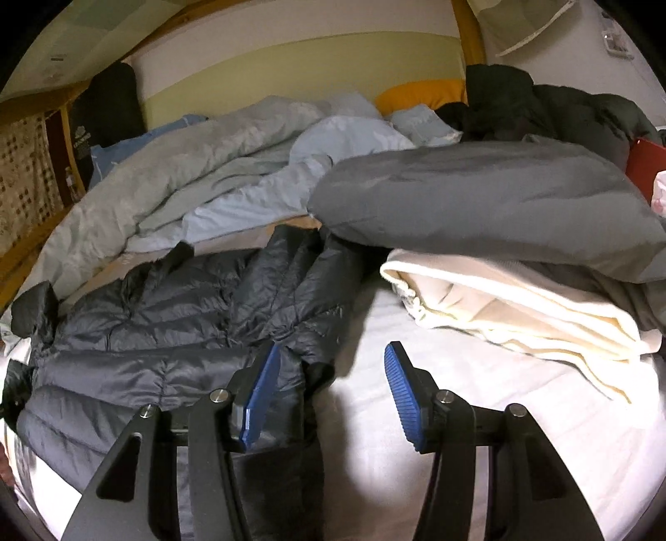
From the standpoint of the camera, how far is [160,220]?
0.581 metres

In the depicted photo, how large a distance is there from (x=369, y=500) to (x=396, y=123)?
0.829 meters

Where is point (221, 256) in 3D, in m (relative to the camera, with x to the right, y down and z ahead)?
(-0.155, -0.035, 0.337)

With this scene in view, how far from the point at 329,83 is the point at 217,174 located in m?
0.621

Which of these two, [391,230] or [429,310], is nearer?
[391,230]

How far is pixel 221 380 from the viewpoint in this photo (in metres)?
0.190

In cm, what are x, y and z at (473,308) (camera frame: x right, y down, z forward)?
(12.5, 2.4, 19.8)

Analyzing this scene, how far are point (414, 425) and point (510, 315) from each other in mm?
156

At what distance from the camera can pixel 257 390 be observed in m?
0.079

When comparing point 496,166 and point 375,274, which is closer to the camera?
point 496,166

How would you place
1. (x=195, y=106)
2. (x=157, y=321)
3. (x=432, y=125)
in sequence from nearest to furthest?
1. (x=157, y=321)
2. (x=432, y=125)
3. (x=195, y=106)

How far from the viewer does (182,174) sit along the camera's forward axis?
1.880ft

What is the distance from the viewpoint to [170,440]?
0.060 meters

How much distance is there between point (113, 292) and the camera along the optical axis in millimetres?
330

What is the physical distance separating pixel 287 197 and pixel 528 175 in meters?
0.440

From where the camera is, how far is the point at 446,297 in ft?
0.683

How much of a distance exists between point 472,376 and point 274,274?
19.6 centimetres

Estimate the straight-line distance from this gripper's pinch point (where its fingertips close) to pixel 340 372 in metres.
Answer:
0.082

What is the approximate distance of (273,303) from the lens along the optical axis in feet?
0.721

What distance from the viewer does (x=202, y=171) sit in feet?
1.949

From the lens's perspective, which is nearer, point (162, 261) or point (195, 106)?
point (162, 261)

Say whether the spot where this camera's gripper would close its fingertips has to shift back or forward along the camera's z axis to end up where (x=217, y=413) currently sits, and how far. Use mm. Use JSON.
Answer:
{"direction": "back", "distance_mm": 63}

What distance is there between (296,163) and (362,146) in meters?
0.152

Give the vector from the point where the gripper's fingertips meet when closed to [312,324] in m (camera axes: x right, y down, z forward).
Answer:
(-0.015, -0.004, 0.060)

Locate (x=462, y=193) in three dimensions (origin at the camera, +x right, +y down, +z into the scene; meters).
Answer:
(0.085, -0.057, 0.144)

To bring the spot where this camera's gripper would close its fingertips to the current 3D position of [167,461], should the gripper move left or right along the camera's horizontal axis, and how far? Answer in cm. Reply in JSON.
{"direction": "left", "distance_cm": 5.2}

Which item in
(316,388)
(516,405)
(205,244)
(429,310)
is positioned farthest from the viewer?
(205,244)
